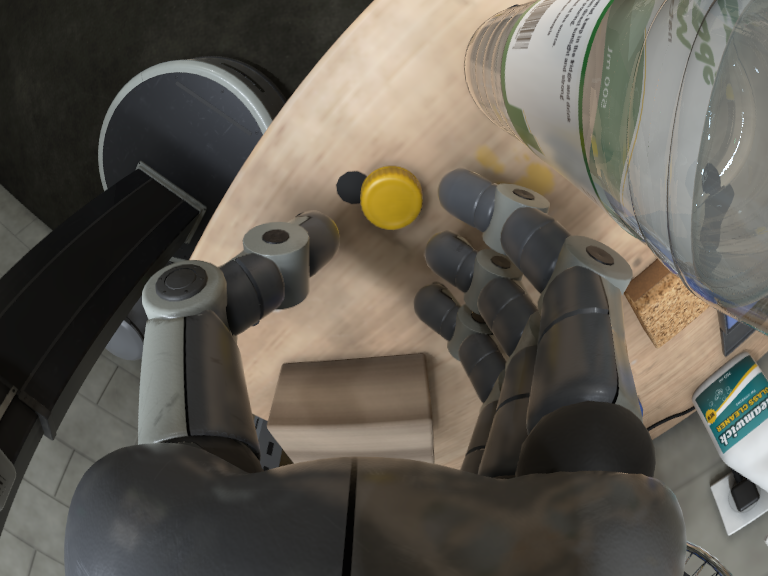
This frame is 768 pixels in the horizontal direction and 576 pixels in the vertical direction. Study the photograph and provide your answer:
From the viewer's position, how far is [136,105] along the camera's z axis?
2.108 feet

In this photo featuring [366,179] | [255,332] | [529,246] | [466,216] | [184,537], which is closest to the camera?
[184,537]

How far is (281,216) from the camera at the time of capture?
0.185 metres

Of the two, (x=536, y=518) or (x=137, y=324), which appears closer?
(x=536, y=518)

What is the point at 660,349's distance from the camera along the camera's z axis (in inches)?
10.24

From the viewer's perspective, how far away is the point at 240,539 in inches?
0.97

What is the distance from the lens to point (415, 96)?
0.147m

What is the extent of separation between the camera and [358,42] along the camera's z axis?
5.16 inches

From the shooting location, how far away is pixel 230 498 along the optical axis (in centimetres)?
3.2

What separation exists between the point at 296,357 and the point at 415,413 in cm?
10.1

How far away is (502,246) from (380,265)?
0.097 meters

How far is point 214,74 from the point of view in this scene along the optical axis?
2.056ft

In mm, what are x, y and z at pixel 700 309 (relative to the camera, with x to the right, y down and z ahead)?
(244, 17, 191)

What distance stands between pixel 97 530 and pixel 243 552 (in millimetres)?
25

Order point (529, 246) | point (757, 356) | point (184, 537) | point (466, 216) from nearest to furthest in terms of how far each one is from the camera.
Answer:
point (184, 537) < point (529, 246) < point (466, 216) < point (757, 356)

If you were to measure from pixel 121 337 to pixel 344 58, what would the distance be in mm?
1251

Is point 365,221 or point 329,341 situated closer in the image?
point 365,221

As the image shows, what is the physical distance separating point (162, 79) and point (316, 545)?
0.944 m

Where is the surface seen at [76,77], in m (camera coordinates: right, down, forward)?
(-1.108, -0.758, 0.744)

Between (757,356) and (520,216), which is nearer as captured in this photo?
(520,216)

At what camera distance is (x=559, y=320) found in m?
0.071

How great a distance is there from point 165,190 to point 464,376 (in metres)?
0.862

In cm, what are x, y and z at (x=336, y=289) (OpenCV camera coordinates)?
(-2.9, 0.1, 21.6)
